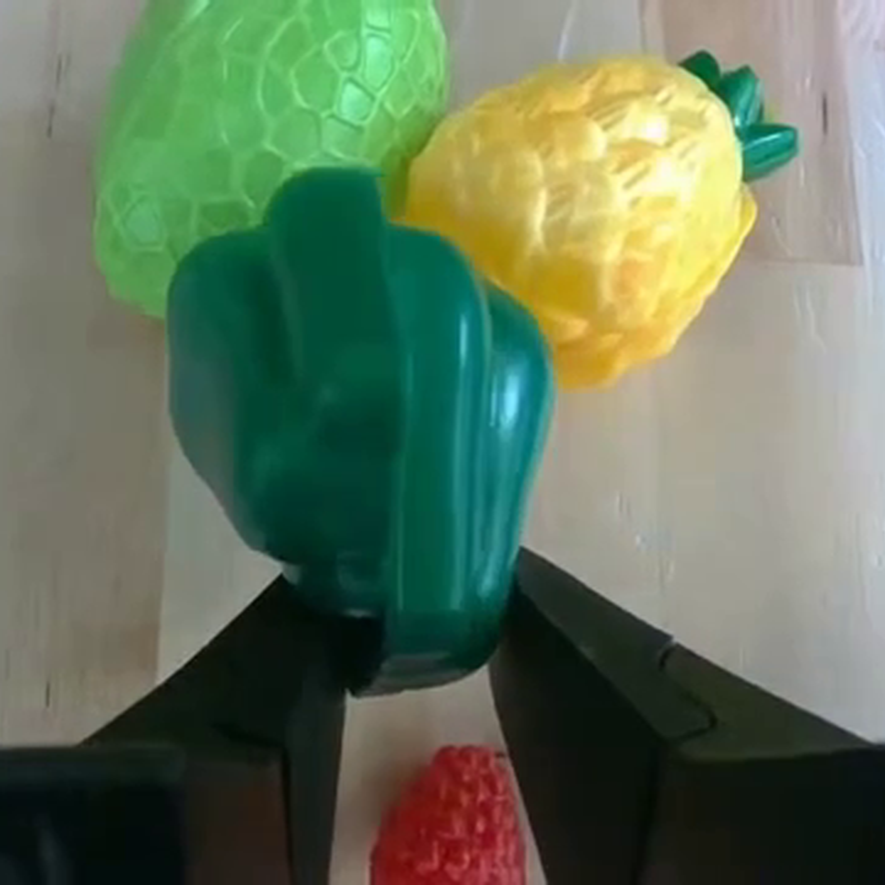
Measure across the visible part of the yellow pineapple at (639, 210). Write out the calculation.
True size ≈ 4.1 cm
Edges: (515, 84), (713, 285)
Size in the image = √((713 − 515)² + (285 − 84)²) = 282 px
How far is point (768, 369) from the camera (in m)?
0.152
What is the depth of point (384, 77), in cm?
11.2
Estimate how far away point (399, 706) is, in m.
0.136
